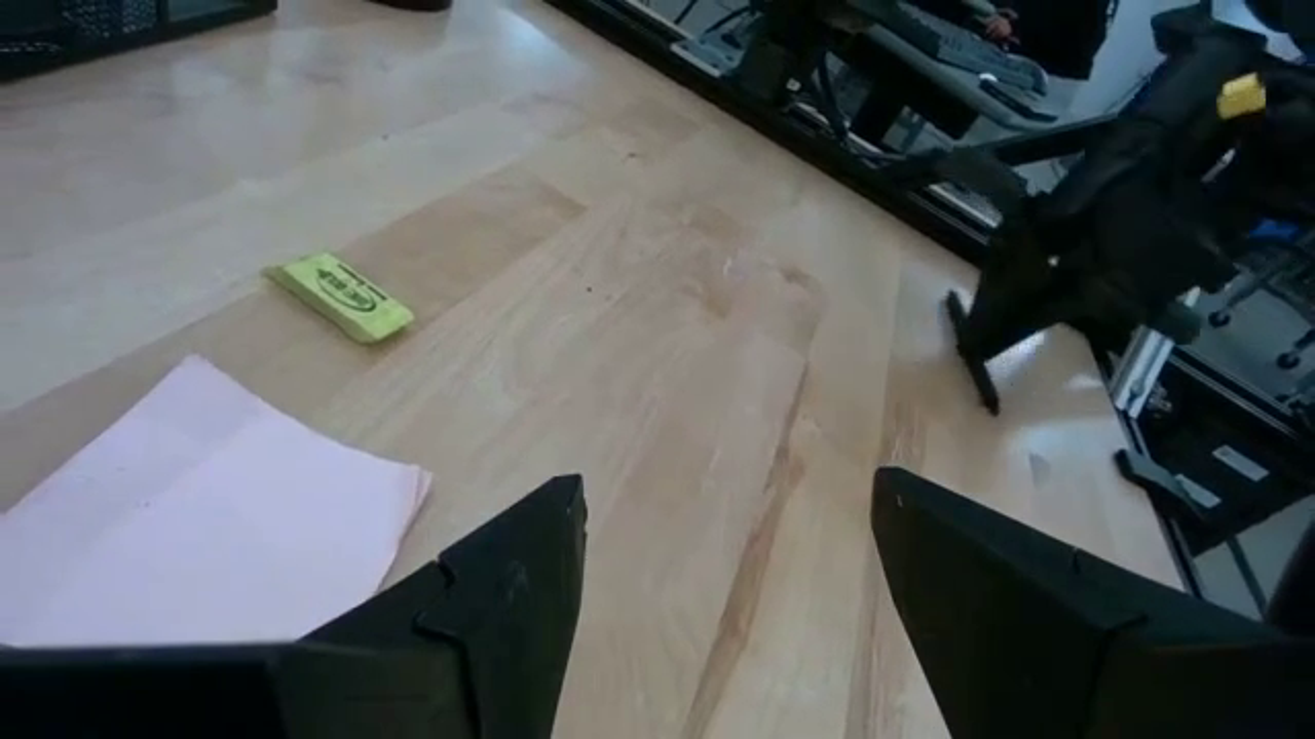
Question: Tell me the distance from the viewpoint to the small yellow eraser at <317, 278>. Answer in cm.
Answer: 22.7

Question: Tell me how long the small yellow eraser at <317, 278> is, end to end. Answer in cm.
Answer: 4.4

